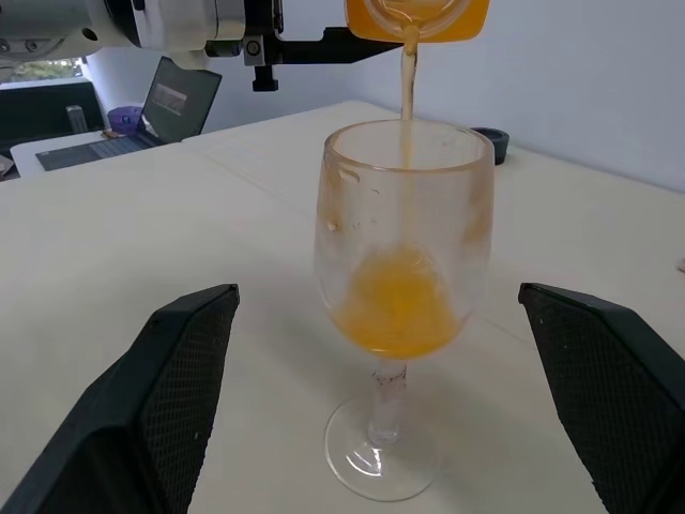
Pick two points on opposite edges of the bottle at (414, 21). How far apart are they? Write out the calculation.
Real span ~ 5.8 cm
Edge pixels: (347, 21), (484, 21)
Span in pixels = 484 - 347 = 137 px
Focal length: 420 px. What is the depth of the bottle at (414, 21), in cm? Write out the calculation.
Depth = focal length * real span / span in pixels = 420 * 5.8 / 137 = 17.8 cm
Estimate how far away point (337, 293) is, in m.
0.172
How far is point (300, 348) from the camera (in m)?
0.295
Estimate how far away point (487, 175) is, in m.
0.168
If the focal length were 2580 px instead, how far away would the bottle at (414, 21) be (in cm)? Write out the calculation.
Depth = focal length * real span / span in pixels = 2580 * 5.8 / 137 = 109.2 cm
